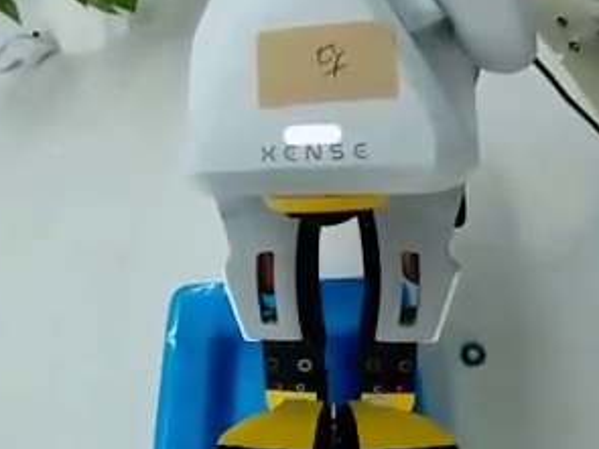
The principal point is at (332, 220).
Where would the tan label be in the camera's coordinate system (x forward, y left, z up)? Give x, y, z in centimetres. [7.5, 0.2, 2.6]
